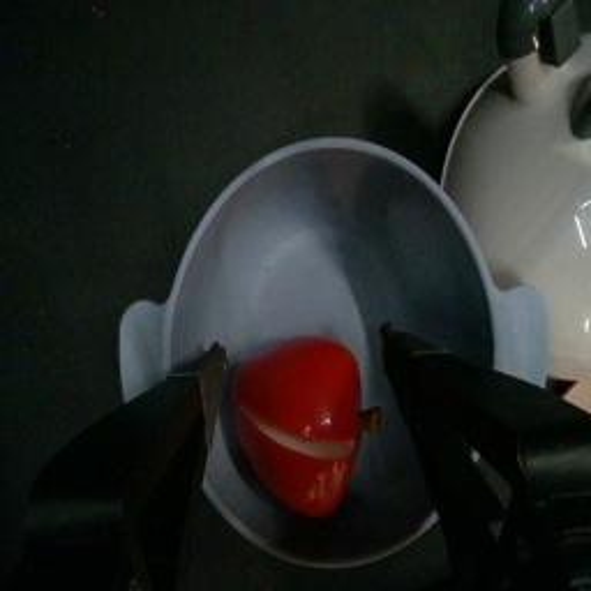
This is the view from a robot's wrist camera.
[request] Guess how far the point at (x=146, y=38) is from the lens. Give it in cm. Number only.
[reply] 17.9
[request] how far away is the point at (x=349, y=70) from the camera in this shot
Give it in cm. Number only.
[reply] 18.6
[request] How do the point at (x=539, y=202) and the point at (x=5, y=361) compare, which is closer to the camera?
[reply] point at (x=539, y=202)
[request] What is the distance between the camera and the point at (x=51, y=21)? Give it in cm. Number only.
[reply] 17.5
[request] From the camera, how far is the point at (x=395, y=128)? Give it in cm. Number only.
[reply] 19.0
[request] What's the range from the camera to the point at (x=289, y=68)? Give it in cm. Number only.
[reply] 18.4
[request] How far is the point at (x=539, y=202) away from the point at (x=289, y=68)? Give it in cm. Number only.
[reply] 12.3
